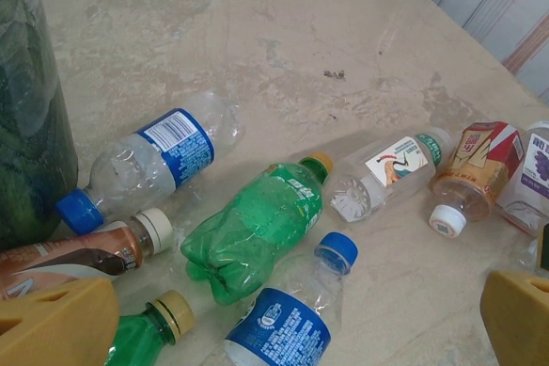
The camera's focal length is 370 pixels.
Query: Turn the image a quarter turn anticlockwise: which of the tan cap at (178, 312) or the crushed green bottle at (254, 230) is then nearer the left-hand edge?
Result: the crushed green bottle
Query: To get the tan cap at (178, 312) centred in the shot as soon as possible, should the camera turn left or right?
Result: left
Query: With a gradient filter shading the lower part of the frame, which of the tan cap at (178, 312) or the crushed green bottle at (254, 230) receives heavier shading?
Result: the tan cap
